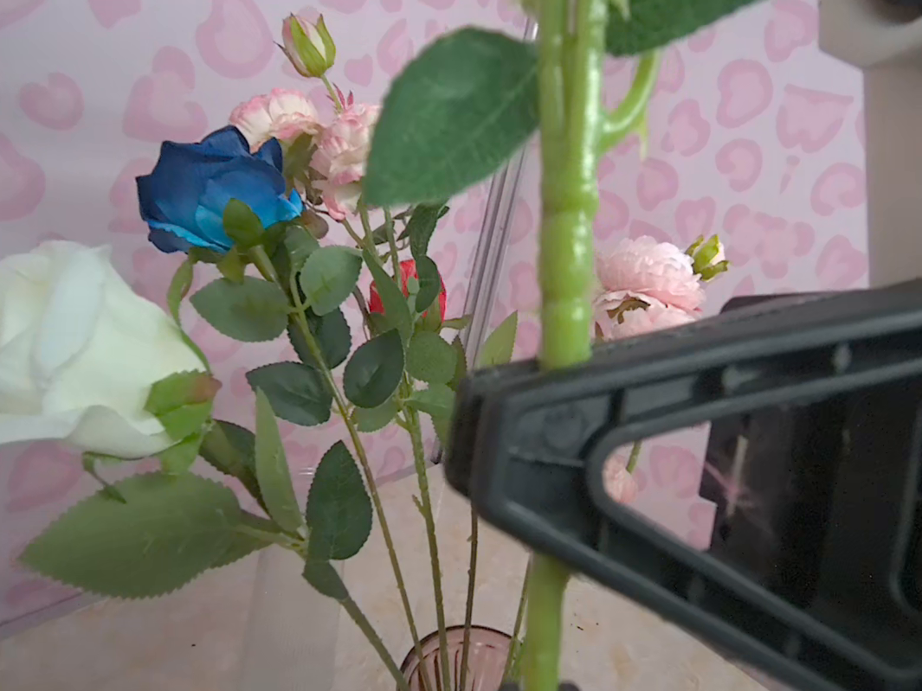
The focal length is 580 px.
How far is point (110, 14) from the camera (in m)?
0.450
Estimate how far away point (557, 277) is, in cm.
7.2
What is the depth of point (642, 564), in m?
0.073
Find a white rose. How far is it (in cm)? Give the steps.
Position in the image: (66, 352)
Endpoints: (68, 443), (81, 244)
Apparent size = √((81 - 68)² + (443 - 244)²) = 199 px
Real size ≈ 4.8 cm
Depth = focal length · real size / apparent size = 580 · 4.8 / 199 = 14.0 cm
